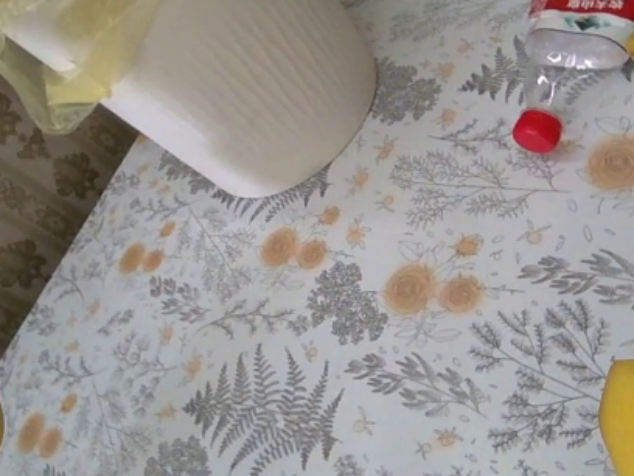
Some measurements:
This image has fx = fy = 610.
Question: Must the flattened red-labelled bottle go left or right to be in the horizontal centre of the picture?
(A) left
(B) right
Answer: (A) left

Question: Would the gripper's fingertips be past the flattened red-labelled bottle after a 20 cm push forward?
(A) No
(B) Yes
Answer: (A) No

